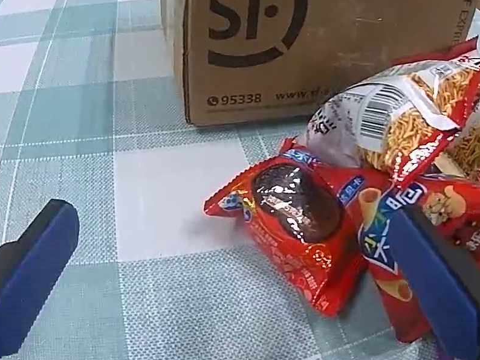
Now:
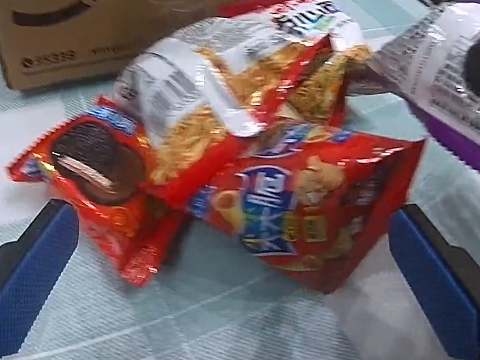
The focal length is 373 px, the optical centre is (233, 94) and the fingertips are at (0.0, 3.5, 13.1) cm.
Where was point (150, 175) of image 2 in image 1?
[347, 216]
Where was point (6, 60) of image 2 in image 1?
[190, 96]
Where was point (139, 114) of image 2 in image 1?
[331, 159]
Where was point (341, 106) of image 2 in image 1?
out of view
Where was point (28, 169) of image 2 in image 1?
[226, 204]
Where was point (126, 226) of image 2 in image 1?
[324, 262]
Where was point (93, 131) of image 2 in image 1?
[291, 172]
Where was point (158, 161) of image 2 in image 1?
[354, 203]
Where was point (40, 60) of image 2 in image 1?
[226, 100]
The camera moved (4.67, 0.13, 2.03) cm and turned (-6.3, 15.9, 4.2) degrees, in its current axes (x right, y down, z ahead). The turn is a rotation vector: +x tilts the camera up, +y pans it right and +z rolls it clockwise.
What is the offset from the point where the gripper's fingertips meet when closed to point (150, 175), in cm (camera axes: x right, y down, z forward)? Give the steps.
Match in image 1: (347, 216)
Lens distortion: too large to triangulate
Depth ~ 14.6 cm
Right of the camera ~ -3.4 cm
Down from the camera ~ 3.3 cm
Offset = (right, down, depth) - fingertips = (-3.4, 3.3, 14.6) - (0.0, 3.5, 13.1) = (-3.4, -0.2, 1.5) cm
Between the fingers? no
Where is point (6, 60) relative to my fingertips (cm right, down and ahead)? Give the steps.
Match in image 1: (190, 96)
Lens distortion: too large to triangulate
Depth ~ 19.4 cm
Right of the camera ~ -13.7 cm
Down from the camera ~ -2.1 cm
Offset = (right, down, depth) - fingertips = (-13.7, -2.1, 19.4) - (0.0, 3.5, 13.1) = (-13.7, -5.6, 6.3) cm
Between the fingers? no
